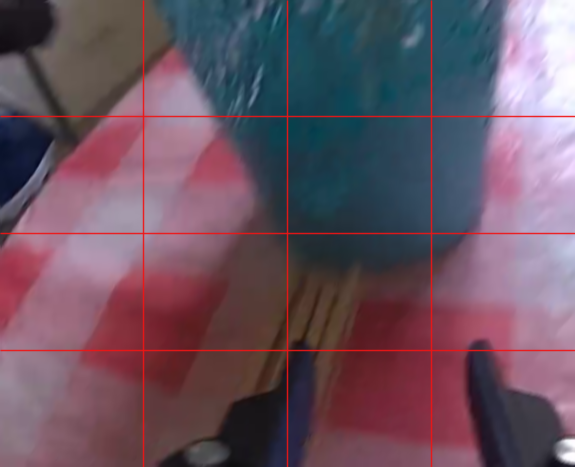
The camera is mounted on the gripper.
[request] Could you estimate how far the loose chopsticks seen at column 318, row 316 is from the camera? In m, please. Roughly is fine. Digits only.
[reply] 0.19
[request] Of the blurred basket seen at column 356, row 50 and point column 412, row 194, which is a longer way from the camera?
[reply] point column 412, row 194
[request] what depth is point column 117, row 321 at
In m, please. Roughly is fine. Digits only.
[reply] 0.21
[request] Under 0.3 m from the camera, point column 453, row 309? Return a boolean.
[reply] True
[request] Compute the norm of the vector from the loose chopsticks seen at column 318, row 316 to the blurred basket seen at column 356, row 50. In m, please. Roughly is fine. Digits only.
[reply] 0.10
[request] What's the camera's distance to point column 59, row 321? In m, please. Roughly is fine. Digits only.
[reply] 0.22
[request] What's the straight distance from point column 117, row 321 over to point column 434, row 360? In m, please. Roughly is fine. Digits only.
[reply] 0.13
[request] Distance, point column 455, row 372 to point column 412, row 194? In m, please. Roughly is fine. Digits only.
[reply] 0.06
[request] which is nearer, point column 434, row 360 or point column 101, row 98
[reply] point column 434, row 360
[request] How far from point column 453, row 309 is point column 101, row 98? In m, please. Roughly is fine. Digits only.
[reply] 1.35
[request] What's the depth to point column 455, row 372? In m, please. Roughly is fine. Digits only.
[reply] 0.15
